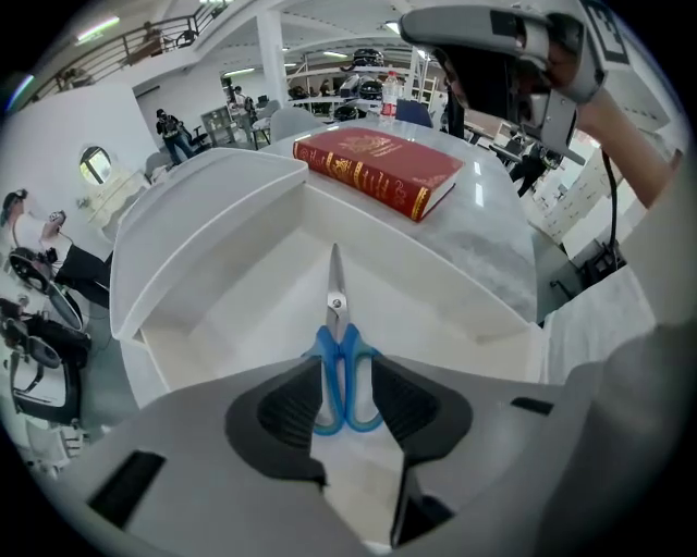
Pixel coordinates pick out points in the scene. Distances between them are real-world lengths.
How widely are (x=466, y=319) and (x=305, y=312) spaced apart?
133 millimetres

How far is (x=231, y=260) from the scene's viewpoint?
116 millimetres

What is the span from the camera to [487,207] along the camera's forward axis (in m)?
0.244

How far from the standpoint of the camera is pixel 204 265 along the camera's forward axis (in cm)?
9.3

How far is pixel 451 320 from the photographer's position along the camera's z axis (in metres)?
0.128

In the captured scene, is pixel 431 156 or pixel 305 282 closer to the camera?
pixel 305 282

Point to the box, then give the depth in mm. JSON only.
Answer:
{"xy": [436, 276], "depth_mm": 112}

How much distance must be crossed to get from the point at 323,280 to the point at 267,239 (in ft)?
0.213

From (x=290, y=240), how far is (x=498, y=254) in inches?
10.84

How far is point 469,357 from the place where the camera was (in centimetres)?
11.5

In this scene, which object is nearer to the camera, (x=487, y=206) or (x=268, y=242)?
(x=268, y=242)

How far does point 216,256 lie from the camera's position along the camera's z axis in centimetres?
9.9

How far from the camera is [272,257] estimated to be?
15.6 cm

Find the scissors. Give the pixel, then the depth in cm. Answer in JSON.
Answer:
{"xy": [338, 333], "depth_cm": 12.0}

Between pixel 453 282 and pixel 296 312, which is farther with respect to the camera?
pixel 296 312

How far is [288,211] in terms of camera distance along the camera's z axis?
138mm

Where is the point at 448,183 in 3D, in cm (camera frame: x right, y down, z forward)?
(14.7, -14.2, 20.5)

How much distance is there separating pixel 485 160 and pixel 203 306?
80.5 cm

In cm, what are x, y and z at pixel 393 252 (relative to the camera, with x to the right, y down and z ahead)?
(3.4, -1.9, 12.4)
